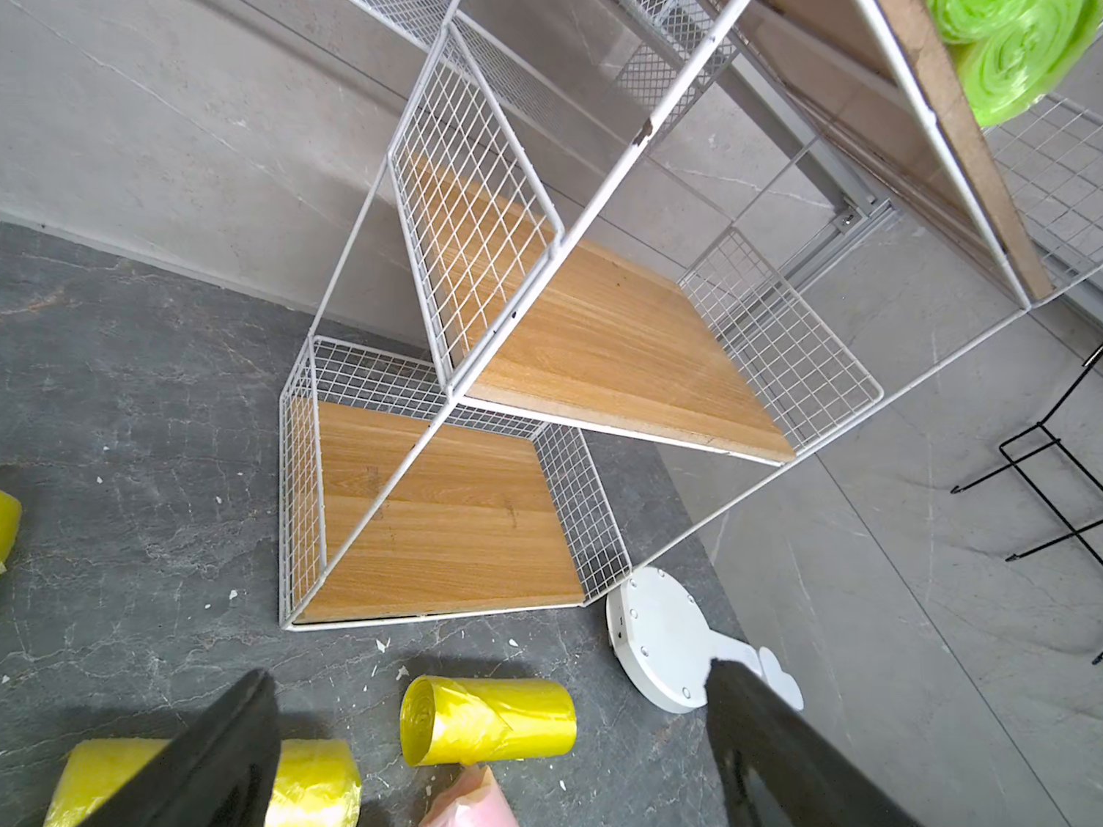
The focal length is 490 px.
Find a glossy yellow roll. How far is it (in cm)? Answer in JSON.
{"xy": [465, 719], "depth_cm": 32.5}
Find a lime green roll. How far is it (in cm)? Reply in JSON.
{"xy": [1022, 59], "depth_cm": 16.9}
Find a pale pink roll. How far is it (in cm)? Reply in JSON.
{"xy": [470, 826], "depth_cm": 30.0}
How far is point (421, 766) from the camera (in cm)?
34.1
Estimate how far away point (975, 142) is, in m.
0.18
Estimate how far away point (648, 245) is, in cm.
64.0
